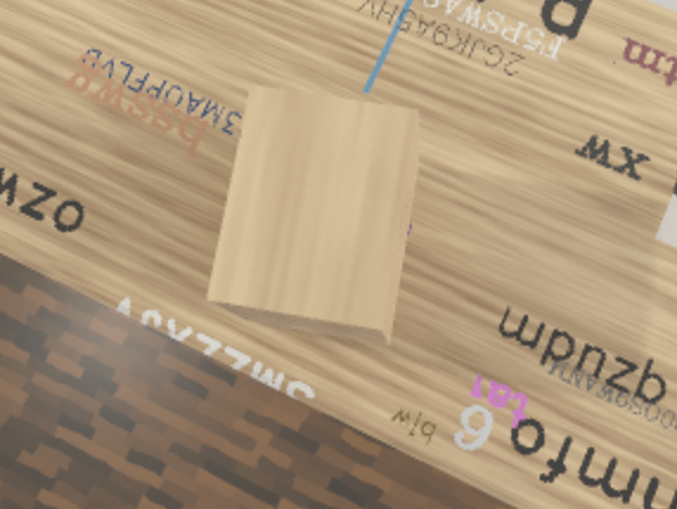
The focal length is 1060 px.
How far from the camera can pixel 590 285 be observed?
0.975 feet

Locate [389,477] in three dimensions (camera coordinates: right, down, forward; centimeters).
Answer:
(4.8, 20.7, 102.7)

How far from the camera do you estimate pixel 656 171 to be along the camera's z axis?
0.300m

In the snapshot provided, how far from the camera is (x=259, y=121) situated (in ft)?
0.820

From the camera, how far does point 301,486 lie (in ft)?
3.384

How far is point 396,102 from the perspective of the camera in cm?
30.9

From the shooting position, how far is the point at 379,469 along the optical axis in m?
1.028

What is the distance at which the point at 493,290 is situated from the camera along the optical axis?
299 millimetres

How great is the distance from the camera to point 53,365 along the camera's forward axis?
1.065m

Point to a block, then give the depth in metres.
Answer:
(318, 214), 0.246 metres
